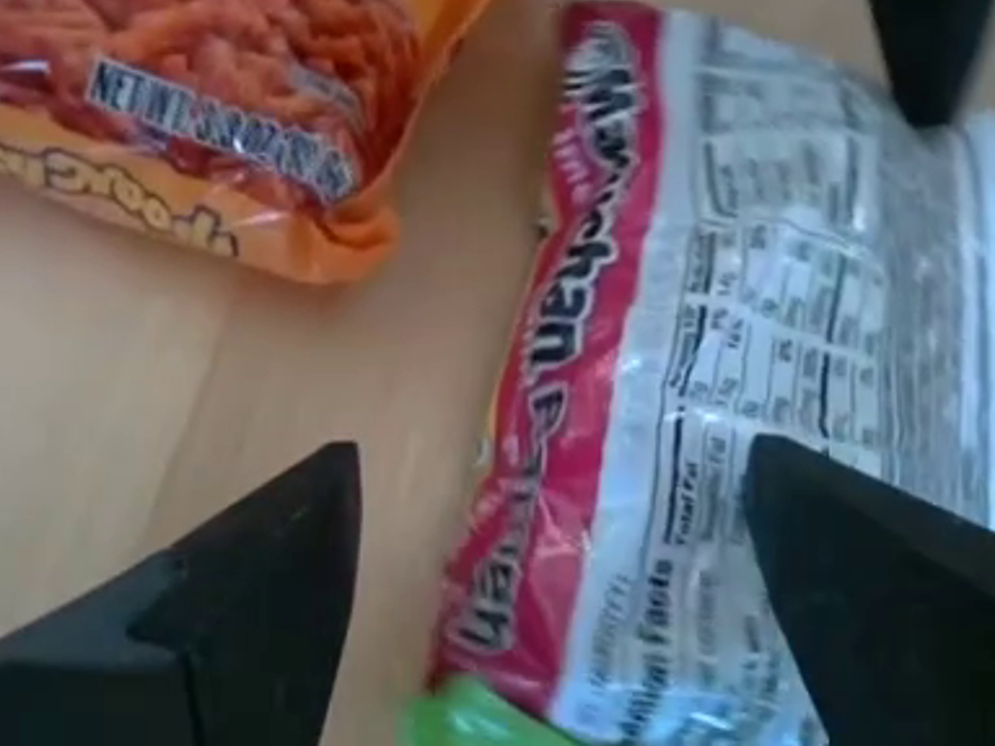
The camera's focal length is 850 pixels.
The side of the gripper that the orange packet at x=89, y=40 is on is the left.
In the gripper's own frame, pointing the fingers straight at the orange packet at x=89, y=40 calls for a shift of 61 millimetres to the left and 55 millimetres up.
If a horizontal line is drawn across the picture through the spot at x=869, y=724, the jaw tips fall above it.
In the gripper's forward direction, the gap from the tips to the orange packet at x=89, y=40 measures 21 millimetres.
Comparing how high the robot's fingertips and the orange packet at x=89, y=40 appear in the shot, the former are lower.
